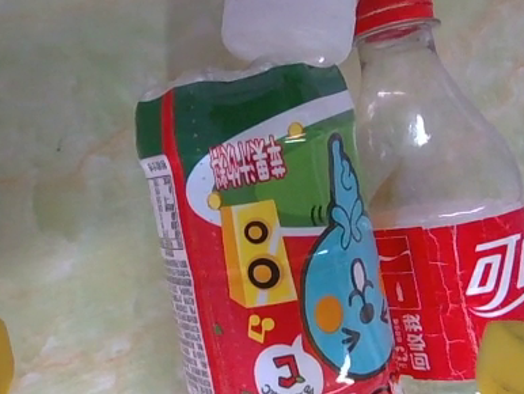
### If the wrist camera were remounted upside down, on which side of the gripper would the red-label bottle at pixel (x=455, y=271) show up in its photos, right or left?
Left.

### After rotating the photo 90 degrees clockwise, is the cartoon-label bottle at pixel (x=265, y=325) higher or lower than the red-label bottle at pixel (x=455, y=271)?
Higher.

